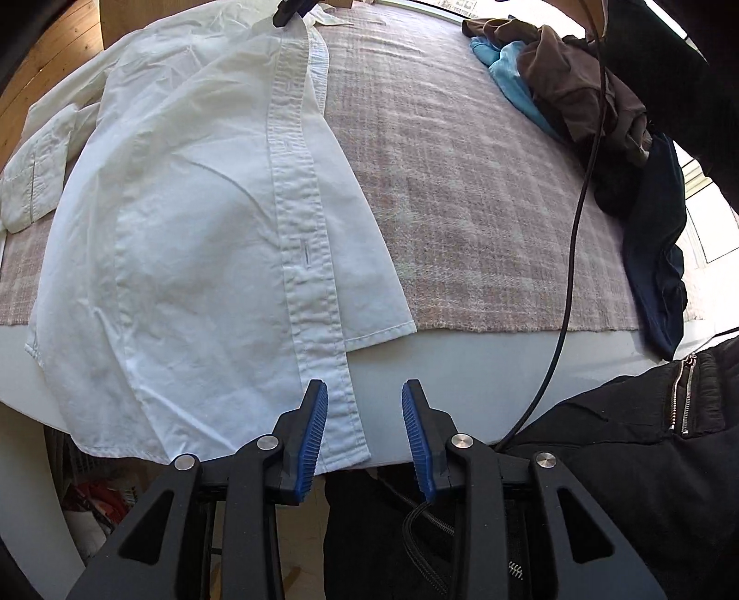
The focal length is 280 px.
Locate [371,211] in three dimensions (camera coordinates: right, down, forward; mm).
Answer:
(4, -67, 181)

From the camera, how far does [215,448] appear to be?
127 mm

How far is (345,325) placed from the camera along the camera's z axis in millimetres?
159

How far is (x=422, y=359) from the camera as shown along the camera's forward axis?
6.48 inches

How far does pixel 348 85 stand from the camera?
21.7 cm

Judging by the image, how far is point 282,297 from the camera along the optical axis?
6.11 inches

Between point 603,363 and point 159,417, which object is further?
point 603,363

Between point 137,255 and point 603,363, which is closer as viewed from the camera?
point 137,255

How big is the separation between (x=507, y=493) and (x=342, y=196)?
0.601 ft

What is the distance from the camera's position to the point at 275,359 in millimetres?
147

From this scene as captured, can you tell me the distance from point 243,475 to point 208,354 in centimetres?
9.7

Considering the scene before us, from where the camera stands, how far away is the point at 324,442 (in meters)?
0.140

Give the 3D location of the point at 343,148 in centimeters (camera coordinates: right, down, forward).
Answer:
(-1.6, -12.5, 19.1)

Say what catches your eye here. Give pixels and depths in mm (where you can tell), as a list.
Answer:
- placket [296, 194]: 165 mm
- tabletop [462, 369]: 168 mm
- plaid cloth [462, 194]: 204 mm
- black cable [577, 222]

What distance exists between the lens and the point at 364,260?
171 mm

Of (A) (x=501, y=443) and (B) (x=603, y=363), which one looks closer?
(A) (x=501, y=443)

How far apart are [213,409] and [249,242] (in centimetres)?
9.7

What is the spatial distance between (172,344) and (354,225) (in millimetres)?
133
